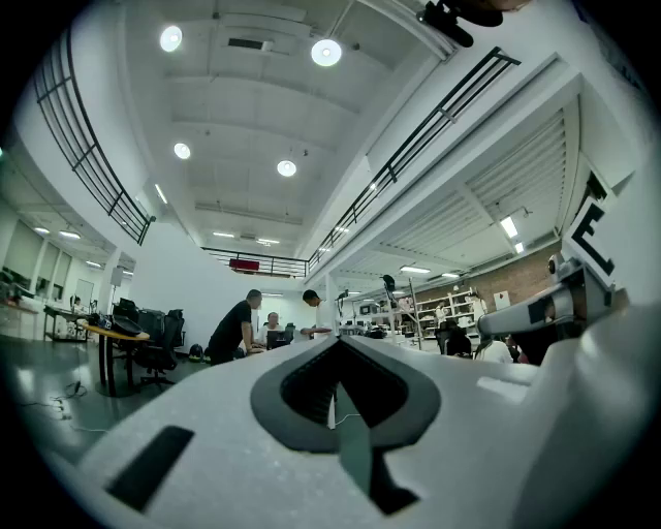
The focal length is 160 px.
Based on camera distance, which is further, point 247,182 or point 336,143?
point 247,182

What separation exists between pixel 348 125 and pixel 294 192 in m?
3.040

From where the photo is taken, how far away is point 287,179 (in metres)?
4.945

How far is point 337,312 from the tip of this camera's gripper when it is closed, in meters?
3.656

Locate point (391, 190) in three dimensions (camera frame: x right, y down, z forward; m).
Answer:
(0.833, -1.025, 2.027)

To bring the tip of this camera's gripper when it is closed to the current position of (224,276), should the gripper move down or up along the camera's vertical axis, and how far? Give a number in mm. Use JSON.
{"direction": "down", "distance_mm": 352}

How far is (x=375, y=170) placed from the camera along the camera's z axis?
119.26 inches

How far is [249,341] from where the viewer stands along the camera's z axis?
143.1cm

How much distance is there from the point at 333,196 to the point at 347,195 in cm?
52.0

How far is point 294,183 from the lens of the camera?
16.902 feet

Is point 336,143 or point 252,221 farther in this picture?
point 252,221

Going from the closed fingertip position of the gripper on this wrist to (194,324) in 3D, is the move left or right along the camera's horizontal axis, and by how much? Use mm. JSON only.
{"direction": "left", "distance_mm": 3373}

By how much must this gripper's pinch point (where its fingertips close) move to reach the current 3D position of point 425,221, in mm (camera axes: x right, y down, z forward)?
(1616, -780, 2377)

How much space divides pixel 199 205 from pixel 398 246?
7.811m

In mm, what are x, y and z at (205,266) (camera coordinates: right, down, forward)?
(-3581, 100, 3632)

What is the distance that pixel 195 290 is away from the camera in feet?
10.559

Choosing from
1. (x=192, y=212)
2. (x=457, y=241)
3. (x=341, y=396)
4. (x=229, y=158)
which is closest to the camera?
(x=341, y=396)

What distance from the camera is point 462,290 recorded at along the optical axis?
5.114 metres

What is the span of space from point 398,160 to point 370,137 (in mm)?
1279

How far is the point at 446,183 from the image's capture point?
140.4 centimetres

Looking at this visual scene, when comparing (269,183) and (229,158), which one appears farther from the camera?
(269,183)

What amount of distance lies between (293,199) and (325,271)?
3.536 m

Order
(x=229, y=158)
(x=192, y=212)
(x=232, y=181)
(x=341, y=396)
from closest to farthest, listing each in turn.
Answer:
(x=341, y=396), (x=229, y=158), (x=232, y=181), (x=192, y=212)

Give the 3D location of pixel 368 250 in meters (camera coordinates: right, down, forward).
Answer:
(0.672, -0.231, 2.955)

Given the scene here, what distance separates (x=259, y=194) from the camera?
214.28 inches

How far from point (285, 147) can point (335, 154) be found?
1509mm

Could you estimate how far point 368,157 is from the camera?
3323mm
